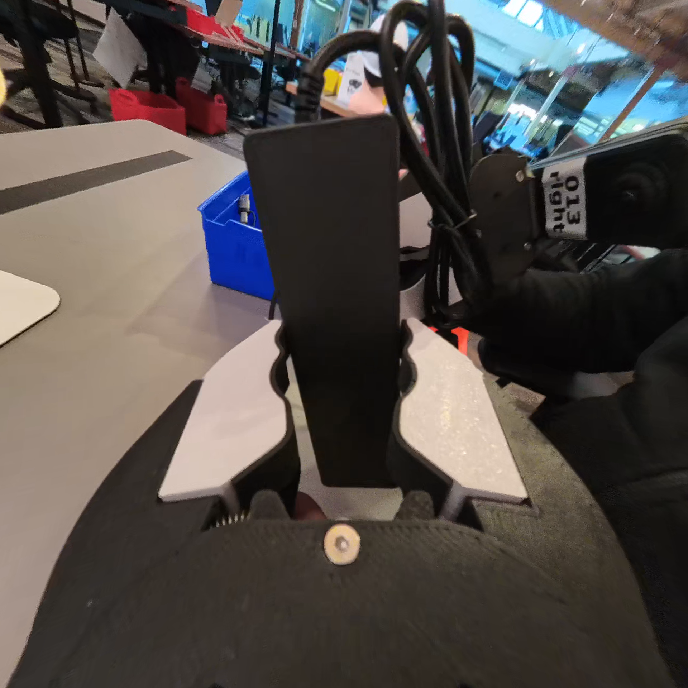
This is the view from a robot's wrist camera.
the surface at x=96, y=185 depth from viewpoint = 0.462m
the grey table near x=111, y=297 camera depth = 0.325m
deeper of the long black USB hub near x=327, y=260 and the blue bin near x=230, y=249 = the blue bin
distance to the surface at x=32, y=149 minus distance to the surface at x=632, y=486 = 0.261m
depth at the surface at x=659, y=68 = 4.612m
camera depth of the surface at x=277, y=333 = 0.113m
camera proximity the surface at x=491, y=126 vs the surface at x=311, y=19 = the surface at x=491, y=126
